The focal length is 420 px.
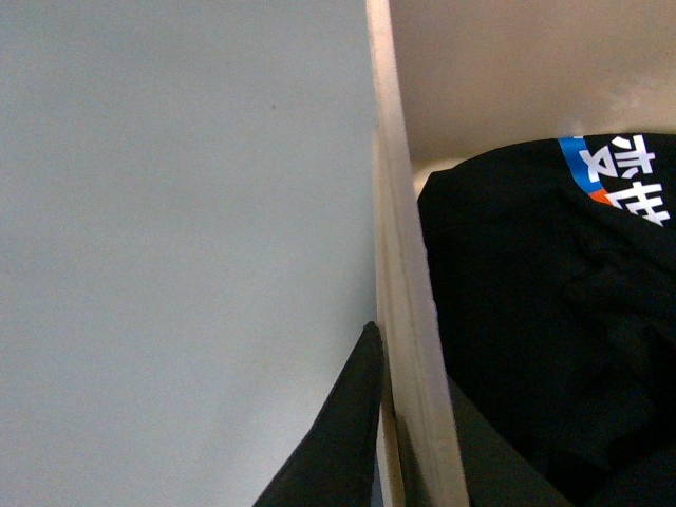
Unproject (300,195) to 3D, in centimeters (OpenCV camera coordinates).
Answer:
(-3.1, -5.3, 35.3)

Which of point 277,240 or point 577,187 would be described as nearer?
point 577,187

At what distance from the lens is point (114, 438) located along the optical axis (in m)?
0.307

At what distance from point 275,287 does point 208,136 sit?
6.03 inches

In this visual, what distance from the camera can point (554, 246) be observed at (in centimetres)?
24.3

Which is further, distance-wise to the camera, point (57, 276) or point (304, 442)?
point (57, 276)

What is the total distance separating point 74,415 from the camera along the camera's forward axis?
315 mm

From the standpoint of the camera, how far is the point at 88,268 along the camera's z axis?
1.141ft

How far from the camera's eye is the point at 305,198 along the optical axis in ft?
1.155

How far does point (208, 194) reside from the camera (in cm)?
36.0

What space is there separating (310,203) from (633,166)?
222mm

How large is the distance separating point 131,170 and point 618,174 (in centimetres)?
36.9

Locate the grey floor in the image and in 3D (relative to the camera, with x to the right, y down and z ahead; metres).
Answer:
(181, 211), at (-0.133, -0.041, 0.357)

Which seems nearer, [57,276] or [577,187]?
[577,187]

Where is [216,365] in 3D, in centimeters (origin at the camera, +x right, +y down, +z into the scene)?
(-9.2, 8.0, 31.8)

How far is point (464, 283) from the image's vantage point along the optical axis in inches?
9.56

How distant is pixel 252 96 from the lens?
38.2 centimetres

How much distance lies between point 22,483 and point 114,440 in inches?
2.80
